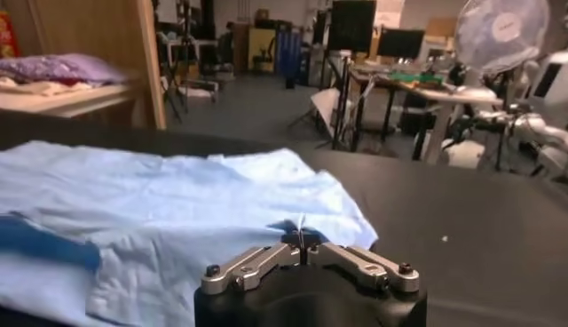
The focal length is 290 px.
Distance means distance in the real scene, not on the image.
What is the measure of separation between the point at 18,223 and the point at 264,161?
313 millimetres

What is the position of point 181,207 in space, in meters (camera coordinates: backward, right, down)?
(-0.351, -0.125, 0.047)

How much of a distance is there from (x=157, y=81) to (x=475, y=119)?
1352 mm

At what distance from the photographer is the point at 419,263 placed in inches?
12.10

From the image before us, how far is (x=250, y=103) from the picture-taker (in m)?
4.289

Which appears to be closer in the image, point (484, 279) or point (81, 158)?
point (484, 279)

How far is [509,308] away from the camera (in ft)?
0.857

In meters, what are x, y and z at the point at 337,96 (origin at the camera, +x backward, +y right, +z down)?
(-3.337, 0.595, -0.822)

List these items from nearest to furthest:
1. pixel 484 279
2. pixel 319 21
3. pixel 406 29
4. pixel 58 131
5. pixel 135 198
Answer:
pixel 484 279 → pixel 135 198 → pixel 58 131 → pixel 319 21 → pixel 406 29

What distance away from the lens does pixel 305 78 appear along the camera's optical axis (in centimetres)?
613.8

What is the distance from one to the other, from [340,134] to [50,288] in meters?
2.218

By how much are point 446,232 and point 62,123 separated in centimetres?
74.2

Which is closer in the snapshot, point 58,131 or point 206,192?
point 206,192

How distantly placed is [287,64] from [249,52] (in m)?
0.891

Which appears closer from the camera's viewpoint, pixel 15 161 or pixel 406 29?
pixel 15 161

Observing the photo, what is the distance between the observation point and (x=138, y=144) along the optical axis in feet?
1.791

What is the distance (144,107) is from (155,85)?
17.3 cm

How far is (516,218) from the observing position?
400mm

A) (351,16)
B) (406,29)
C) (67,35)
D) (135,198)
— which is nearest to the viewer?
(135,198)

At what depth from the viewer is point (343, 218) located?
334 mm

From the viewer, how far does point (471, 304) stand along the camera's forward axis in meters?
0.264

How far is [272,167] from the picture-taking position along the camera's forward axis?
472mm

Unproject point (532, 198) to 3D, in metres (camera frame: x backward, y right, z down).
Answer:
(-0.454, 0.389, 0.047)
